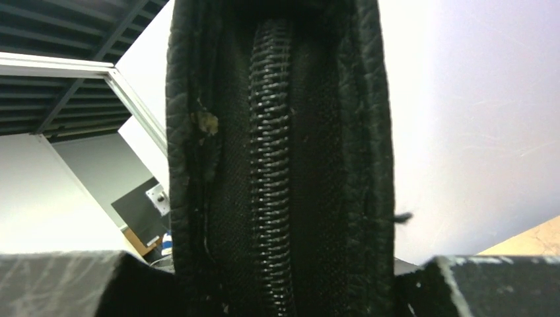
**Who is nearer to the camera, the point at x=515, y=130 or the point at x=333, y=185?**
the point at x=333, y=185

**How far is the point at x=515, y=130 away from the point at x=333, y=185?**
68.3 centimetres

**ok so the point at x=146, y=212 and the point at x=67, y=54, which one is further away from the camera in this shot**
the point at x=67, y=54

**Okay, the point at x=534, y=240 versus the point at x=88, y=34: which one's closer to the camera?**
the point at x=534, y=240

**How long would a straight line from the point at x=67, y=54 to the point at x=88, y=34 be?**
23.1 centimetres

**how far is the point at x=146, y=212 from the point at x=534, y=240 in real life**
121.7 centimetres

